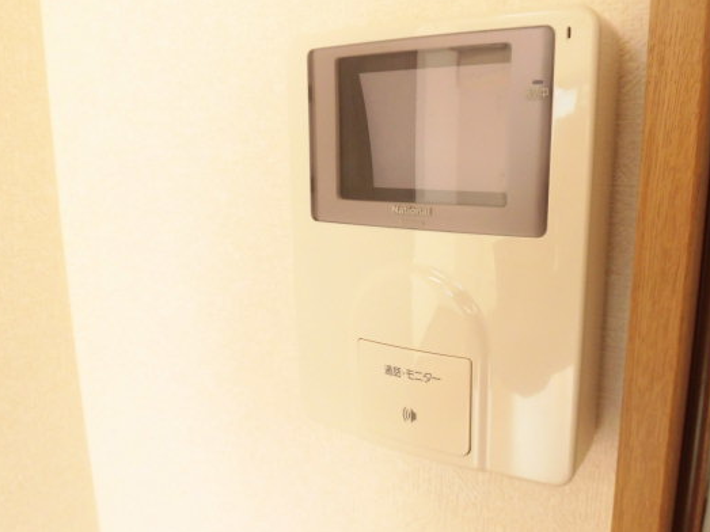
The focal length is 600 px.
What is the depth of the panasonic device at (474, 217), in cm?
30.3
